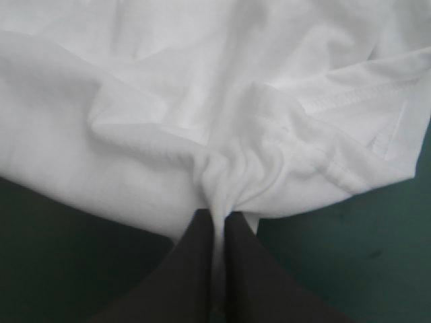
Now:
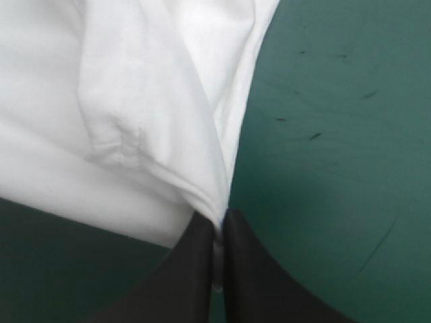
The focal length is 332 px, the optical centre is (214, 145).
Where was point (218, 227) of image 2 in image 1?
on the gripper
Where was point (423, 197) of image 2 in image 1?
out of view
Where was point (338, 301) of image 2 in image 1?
out of view
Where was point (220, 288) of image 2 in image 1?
on the gripper
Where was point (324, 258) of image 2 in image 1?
out of view
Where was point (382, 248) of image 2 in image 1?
out of view
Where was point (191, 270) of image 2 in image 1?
on the gripper
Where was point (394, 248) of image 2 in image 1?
out of view
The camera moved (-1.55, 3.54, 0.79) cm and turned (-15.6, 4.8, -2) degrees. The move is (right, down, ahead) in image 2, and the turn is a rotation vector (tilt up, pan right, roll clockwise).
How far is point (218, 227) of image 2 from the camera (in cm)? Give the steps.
Match in image 1: it moves with the camera, so can't triangulate
Depth by eye ≈ 10.7 cm
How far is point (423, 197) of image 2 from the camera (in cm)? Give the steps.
Match in image 1: out of view, so can't triangulate
Depth by eye ≈ 16.5 cm
